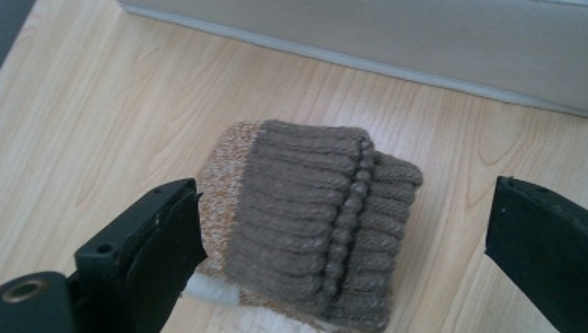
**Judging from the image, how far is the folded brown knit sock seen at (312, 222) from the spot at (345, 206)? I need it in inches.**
roughly 0.7 in

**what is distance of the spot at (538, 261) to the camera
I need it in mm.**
roughly 78 mm

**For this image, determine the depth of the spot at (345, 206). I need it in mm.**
roughly 151 mm

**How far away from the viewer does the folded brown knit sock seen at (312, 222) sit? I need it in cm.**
roughly 14.5 cm

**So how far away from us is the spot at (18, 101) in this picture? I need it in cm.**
roughly 35.8 cm

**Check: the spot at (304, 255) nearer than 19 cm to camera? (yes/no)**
yes

